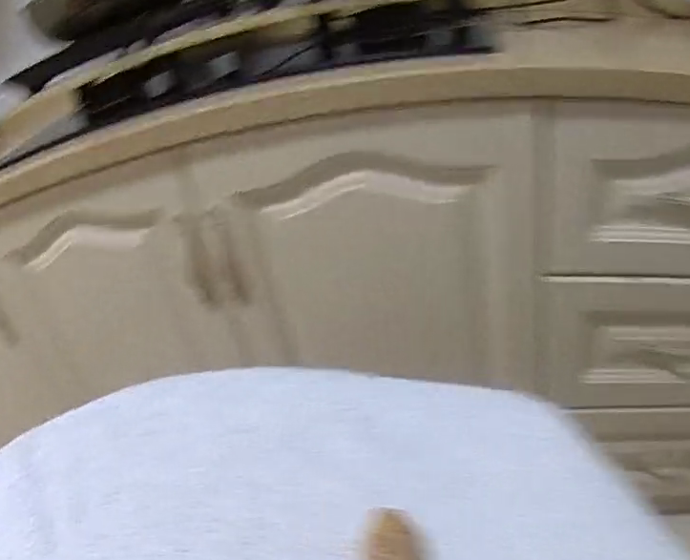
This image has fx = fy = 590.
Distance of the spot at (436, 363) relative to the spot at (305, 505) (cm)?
56.7 centimetres
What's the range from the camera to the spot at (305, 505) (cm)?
25.6 centimetres
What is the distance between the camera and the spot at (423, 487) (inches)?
9.7 inches
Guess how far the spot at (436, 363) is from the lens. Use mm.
804 millimetres
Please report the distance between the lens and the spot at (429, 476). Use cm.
25.1 centimetres
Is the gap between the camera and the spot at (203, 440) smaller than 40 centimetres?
yes
